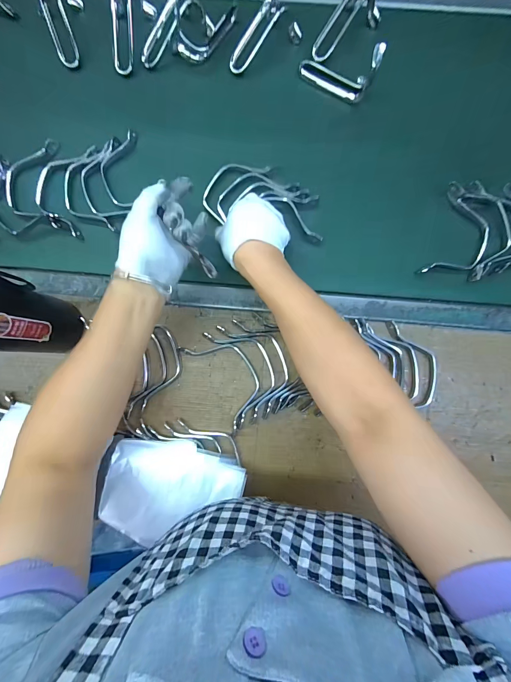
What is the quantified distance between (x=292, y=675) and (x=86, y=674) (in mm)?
110

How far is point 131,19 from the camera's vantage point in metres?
0.46

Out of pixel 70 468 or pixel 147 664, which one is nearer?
pixel 147 664

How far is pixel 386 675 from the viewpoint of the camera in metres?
0.16

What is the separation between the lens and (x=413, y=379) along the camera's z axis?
0.42 meters

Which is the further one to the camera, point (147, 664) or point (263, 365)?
point (263, 365)

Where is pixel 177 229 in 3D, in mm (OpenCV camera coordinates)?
(-84, -120, 318)

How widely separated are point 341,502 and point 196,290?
0.36m

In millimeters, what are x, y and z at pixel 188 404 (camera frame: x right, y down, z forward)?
(-96, 91, 424)

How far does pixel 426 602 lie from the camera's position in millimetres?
190

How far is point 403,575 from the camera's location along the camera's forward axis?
0.689 feet

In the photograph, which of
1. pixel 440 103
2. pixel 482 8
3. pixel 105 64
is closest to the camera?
pixel 105 64

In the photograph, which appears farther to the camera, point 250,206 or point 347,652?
point 250,206

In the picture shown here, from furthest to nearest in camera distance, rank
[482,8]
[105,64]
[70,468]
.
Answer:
1. [482,8]
2. [105,64]
3. [70,468]

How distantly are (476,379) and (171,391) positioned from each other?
442 millimetres

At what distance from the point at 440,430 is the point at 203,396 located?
34.4 cm

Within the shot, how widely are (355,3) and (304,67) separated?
0.393ft

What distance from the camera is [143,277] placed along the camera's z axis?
302mm

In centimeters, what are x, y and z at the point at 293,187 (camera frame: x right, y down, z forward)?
(5.9, -23.6, 45.3)

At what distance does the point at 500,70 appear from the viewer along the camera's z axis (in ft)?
1.82

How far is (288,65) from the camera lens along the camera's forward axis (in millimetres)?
488

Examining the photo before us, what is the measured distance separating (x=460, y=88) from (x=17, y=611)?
38.59 inches

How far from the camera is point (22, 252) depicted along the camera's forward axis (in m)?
0.44
